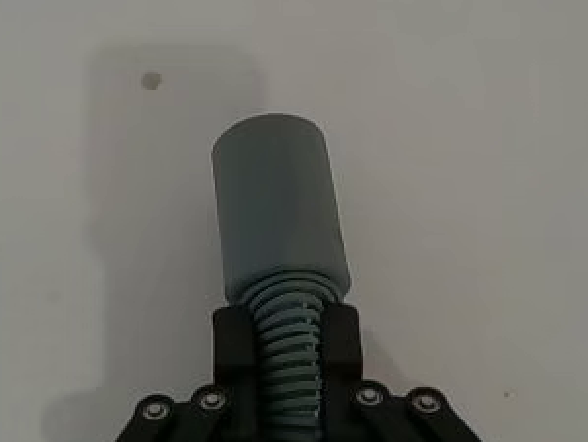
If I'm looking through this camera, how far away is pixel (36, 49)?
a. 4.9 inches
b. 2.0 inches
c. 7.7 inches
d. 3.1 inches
c
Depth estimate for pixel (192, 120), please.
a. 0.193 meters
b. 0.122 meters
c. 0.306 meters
a
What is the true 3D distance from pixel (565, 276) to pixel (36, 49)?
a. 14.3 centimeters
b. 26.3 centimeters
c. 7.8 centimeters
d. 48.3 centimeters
a
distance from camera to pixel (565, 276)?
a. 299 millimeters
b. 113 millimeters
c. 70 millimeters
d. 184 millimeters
d
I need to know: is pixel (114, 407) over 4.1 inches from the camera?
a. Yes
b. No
a
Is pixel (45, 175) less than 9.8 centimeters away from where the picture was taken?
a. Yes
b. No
b
